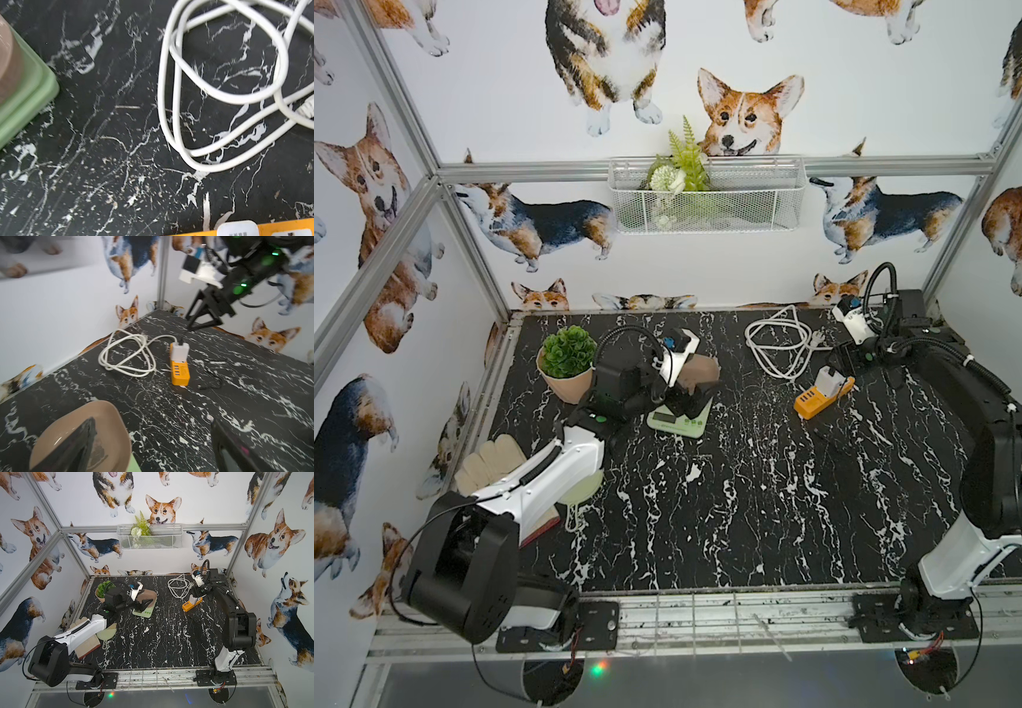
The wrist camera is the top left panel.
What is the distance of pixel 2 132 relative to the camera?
32.1 centimetres

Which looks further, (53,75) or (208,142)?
(53,75)

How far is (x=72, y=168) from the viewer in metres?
0.305

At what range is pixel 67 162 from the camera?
0.310 metres

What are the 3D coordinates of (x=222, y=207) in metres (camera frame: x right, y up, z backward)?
(0.065, -0.082, -0.242)

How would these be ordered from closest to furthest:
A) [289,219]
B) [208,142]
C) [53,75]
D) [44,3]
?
[289,219] < [208,142] < [53,75] < [44,3]

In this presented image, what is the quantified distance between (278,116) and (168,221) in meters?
0.152

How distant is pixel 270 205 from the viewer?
0.746ft

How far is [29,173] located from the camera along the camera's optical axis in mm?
319

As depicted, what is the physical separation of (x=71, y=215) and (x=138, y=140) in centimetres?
9.8

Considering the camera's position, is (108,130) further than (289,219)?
Yes

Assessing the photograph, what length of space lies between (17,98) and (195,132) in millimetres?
185

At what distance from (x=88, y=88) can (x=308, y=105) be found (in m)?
0.248

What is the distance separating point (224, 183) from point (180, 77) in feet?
0.376

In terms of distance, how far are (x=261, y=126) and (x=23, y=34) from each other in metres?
0.319

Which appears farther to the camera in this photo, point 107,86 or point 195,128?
point 107,86

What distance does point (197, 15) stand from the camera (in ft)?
1.068

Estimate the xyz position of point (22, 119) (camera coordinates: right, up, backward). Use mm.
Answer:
(-139, -5, -325)

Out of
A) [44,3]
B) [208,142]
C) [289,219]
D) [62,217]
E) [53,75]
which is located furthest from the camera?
[44,3]

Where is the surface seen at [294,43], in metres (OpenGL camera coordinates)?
(0.156, 0.080, -0.278)

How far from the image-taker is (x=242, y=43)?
29.7cm

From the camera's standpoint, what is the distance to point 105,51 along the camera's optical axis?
1.140 feet

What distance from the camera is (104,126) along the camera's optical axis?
1.023ft
